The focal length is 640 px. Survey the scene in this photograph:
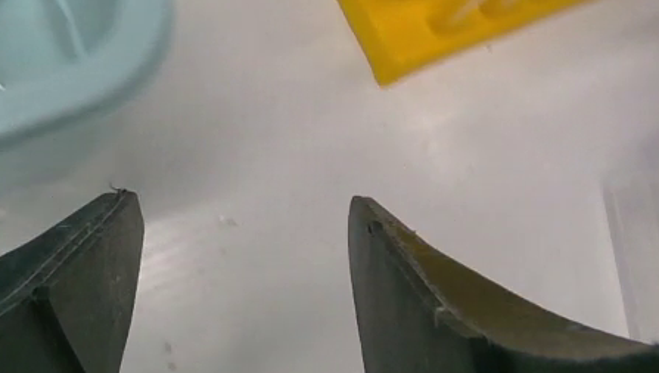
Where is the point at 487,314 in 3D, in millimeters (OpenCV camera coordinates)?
(19, 15, 82)

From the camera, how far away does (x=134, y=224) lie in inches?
5.55

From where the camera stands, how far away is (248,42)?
318 millimetres

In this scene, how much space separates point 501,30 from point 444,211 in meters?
0.108

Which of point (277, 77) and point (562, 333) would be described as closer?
point (562, 333)

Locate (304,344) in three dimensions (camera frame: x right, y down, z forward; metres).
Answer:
(-0.012, 0.070, 0.295)

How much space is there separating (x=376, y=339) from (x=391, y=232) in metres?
0.018

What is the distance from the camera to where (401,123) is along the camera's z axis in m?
0.332

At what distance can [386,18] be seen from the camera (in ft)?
1.078

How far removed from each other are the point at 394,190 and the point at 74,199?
15.3cm

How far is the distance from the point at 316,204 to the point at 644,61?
0.220 m

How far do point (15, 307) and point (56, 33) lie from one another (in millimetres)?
245

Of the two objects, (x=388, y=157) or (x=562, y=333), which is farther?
(x=388, y=157)

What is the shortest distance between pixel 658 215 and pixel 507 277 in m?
0.098

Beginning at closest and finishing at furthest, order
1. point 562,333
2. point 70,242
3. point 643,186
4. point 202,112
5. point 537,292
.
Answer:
point 562,333, point 70,242, point 202,112, point 537,292, point 643,186

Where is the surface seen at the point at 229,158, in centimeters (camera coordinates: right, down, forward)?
(-4.8, -1.4, 30.2)

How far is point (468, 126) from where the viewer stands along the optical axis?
0.343 meters

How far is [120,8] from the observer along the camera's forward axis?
15.5cm

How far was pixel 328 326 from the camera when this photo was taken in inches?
11.78

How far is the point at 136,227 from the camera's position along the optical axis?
0.141 m

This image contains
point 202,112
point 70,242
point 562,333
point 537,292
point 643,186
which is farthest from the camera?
point 643,186

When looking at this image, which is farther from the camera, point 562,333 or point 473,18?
point 473,18

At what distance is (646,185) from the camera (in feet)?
1.201
